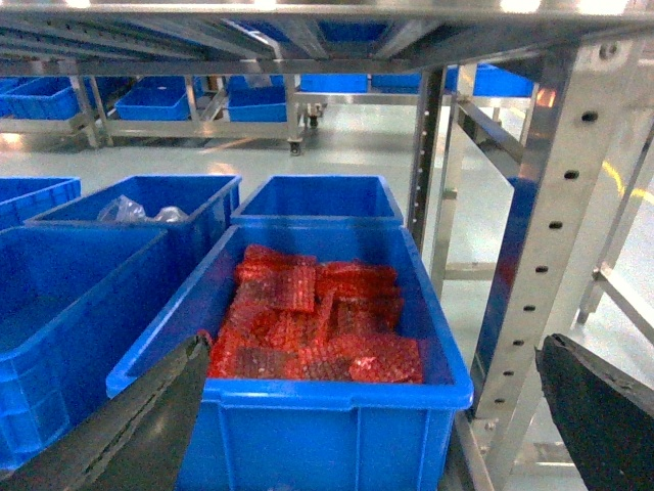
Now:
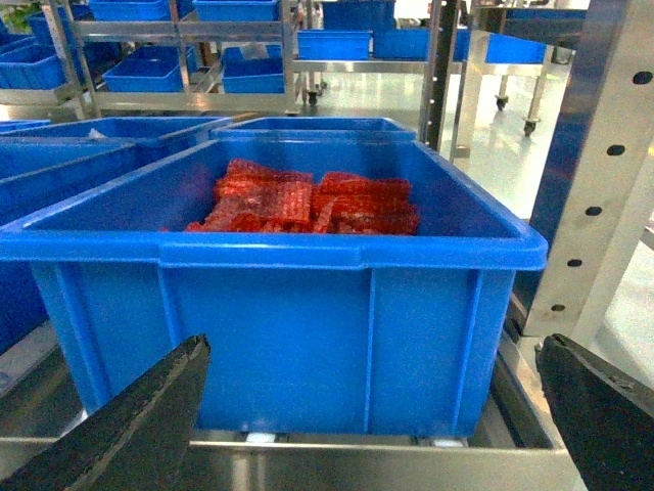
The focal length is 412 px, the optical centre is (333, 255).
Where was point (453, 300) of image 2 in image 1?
[412, 424]
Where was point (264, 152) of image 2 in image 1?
[275, 237]
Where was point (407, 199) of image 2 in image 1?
[393, 283]
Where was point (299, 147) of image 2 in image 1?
[305, 232]
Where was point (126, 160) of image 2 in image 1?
[160, 247]
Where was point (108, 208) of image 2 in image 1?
[169, 332]
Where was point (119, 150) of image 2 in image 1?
[156, 242]
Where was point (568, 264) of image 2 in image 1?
[504, 375]
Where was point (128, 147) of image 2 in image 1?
[162, 236]
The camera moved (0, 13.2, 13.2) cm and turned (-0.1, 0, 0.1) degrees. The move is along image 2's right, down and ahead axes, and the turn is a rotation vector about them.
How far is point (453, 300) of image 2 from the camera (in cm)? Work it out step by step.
Same point in image 1: (412, 424)
Lens distortion: small
Without the rotation = (412, 424) rotated by (0.1, 0, -0.1) degrees = (412, 423)
Parallax in y = 423 − 300 = 123 px
Pixels from centre = 423 − 255 = 168 px
Depth = (focal length × move down − pixels from centre × move ahead) ÷ parallax = (412 × 13.2 − 168 × 13.2) ÷ 123 = (5438.4 − 2217.6) ÷ 123 = 3220.8 ÷ 123 = 26.2 cm
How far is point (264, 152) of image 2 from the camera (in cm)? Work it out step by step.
Same point in image 1: (275, 237)
Lens distortion: small
Without the rotation = (275, 237) rotated by (0.1, 0, -0.1) degrees = (275, 236)
Parallax in y = 236 − 152 = 84 px
Pixels from centre = 236 − 255 = -19 px
Depth = (focal length × move down − pixels from centre × move ahead) ÷ parallax = (412 × 13.2 − (-19) × 13.2) ÷ 84 = (5438.4 − (-250.8)) ÷ 84 = 5689.2 ÷ 84 = 67.7 cm
